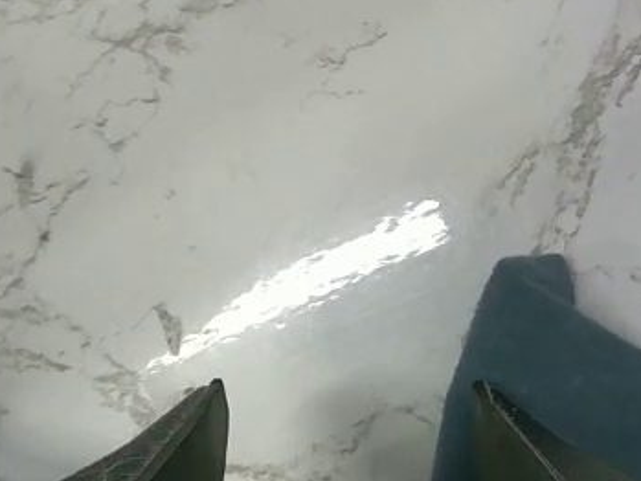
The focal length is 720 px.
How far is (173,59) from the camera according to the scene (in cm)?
20.2

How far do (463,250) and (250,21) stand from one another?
0.083m

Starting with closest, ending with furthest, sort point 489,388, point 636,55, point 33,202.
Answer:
point 489,388 → point 636,55 → point 33,202

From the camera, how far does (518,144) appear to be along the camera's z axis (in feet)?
0.554

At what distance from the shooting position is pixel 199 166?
0.642 ft

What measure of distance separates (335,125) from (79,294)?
86 millimetres

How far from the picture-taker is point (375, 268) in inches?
6.95

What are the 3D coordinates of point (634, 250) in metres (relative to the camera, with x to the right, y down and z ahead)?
(0.070, 0.002, 0.157)

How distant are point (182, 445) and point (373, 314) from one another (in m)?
0.074

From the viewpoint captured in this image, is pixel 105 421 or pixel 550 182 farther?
pixel 105 421

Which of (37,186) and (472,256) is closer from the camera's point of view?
(472,256)

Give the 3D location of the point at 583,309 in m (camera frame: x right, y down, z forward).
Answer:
(0.060, 0.016, 0.160)

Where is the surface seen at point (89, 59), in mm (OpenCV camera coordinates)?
(-65, -51, 211)

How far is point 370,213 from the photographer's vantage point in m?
0.179

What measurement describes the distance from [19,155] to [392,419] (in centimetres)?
13.2

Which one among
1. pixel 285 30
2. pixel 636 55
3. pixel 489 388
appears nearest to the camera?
pixel 489 388

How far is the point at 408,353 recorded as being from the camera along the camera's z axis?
0.563 feet

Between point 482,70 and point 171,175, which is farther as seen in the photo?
point 171,175

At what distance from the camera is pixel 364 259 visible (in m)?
0.178

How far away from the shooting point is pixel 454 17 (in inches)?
6.98

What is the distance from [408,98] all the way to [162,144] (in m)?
0.068

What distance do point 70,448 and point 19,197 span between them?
74mm

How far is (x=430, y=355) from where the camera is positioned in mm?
170
